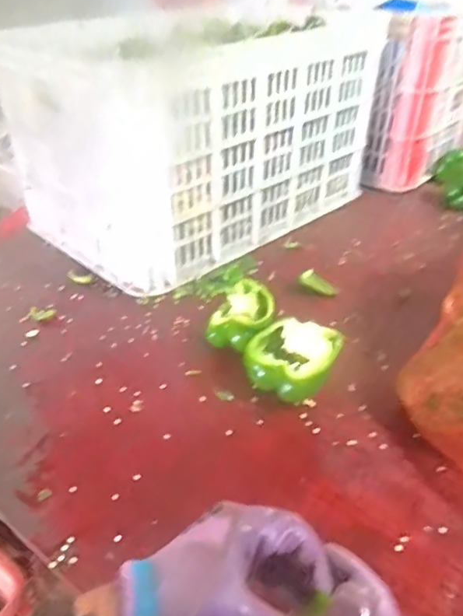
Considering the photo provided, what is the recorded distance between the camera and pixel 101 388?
1.811 feet

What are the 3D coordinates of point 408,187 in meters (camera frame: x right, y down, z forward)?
(0.332, -0.225, 1.000)

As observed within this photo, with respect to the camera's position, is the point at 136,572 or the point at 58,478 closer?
the point at 136,572

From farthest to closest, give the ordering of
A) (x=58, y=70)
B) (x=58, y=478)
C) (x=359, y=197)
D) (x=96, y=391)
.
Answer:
1. (x=359, y=197)
2. (x=58, y=70)
3. (x=96, y=391)
4. (x=58, y=478)

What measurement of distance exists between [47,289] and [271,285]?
30.8 cm

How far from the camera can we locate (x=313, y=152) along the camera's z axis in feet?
2.761

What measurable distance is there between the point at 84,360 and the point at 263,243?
0.351 meters

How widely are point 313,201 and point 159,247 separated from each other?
1.071 feet

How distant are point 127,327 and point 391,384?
31.3 centimetres

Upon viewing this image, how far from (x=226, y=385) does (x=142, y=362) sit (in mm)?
102

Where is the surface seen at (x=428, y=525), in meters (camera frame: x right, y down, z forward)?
(0.162, 0.179, 0.429)

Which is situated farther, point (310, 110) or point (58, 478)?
point (310, 110)

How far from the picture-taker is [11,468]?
468mm

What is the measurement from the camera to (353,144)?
0.908m

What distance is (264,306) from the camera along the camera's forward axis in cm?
59.4

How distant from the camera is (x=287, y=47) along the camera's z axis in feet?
2.421

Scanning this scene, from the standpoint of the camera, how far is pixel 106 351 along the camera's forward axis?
599mm

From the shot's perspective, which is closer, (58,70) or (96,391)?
(96,391)

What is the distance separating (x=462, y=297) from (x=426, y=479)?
0.216 metres

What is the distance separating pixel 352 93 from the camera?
2.834 ft

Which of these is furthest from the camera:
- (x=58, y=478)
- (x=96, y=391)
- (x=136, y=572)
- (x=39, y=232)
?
(x=39, y=232)

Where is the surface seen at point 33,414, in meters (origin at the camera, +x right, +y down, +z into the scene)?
(-0.201, 0.107, 0.519)

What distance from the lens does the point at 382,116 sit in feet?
3.157
